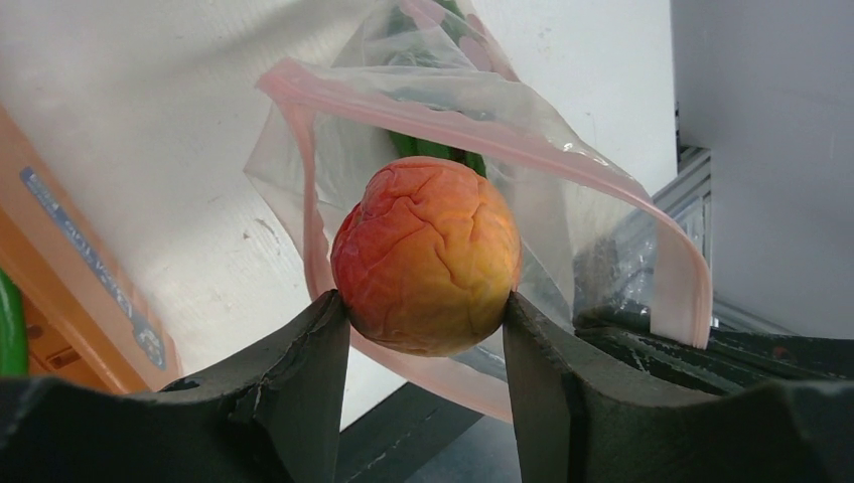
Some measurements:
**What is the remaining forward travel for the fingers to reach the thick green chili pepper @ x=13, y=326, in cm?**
Approximately 4.3 centimeters.

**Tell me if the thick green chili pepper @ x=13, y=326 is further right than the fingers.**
no

